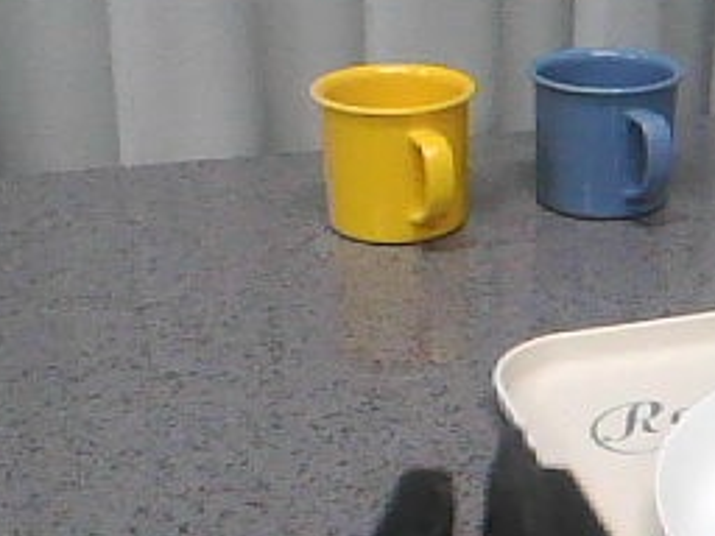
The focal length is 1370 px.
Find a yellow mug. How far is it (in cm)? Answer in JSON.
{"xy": [395, 118], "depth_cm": 61.7}
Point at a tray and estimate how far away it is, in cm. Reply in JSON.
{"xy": [593, 397], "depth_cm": 50.1}
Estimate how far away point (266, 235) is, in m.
0.659
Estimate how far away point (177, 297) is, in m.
0.593
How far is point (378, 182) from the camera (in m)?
0.634
